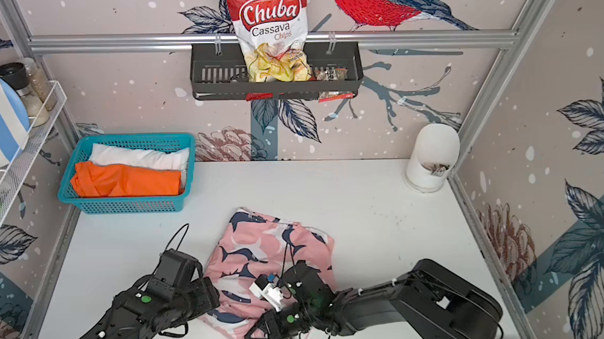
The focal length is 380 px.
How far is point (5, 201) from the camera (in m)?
0.731
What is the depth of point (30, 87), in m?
0.835
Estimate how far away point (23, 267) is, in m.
0.962
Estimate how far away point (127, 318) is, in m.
0.573
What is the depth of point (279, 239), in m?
1.042
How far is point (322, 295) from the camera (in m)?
0.768
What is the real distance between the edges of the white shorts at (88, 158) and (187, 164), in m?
0.302
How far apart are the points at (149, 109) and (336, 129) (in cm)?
58.1
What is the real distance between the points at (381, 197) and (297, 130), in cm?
32.9
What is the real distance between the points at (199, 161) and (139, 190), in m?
0.255
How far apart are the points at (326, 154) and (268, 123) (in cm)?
22.5
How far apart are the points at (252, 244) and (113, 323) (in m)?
0.526
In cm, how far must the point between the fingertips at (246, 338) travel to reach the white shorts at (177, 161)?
54.3
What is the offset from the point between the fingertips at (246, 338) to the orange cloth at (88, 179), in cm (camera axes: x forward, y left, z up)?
21.5, 44.6, 36.7
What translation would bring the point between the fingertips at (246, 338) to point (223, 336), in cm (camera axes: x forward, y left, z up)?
0.8, 5.4, 0.1
